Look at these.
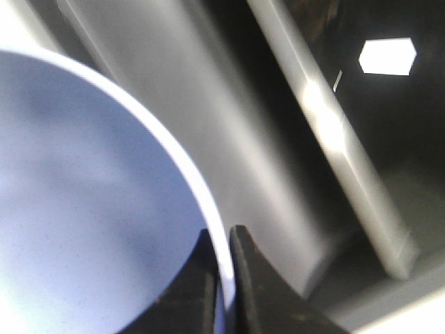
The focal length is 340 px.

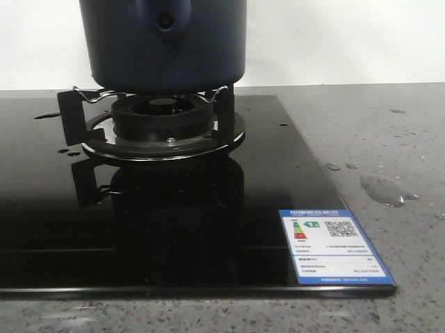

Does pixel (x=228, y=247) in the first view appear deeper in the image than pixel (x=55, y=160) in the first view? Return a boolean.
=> False
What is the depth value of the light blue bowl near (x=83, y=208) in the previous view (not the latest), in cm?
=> Approximately 16.5 centimetres
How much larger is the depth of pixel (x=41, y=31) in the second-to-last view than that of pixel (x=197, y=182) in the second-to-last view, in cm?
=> Approximately 15.9 centimetres
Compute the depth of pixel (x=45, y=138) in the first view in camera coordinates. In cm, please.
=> Approximately 15.8 centimetres
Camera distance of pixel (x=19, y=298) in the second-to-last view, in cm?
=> Approximately 16.6 centimetres
